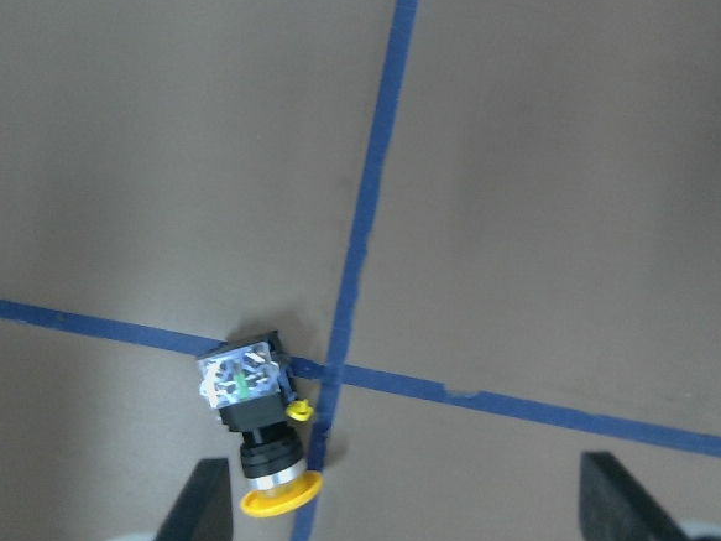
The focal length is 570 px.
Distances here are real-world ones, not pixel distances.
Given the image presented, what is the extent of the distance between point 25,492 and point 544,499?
0.27m

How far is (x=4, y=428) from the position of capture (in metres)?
0.30

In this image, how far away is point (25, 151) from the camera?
278mm

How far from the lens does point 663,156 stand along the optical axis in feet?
0.85

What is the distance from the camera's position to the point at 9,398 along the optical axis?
294mm

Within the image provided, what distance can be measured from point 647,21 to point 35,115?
28.8cm

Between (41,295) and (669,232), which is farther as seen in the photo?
(41,295)

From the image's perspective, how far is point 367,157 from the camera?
26.8 cm

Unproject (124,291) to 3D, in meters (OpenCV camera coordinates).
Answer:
(-0.117, 0.010, 0.283)

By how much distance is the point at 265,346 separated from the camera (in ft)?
0.84

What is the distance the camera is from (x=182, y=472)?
29.3 cm

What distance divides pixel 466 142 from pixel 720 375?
16.1 centimetres

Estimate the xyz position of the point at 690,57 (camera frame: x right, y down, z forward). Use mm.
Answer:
(147, -95, 253)

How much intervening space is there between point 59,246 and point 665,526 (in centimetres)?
27.6

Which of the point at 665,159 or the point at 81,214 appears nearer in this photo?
the point at 665,159

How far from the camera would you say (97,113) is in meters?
0.27

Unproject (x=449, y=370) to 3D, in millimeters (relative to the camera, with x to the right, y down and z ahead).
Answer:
(43, 48, 277)

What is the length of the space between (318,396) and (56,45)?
0.693 feet

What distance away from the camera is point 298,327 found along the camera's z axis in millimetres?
280

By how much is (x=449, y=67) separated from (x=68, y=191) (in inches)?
7.56
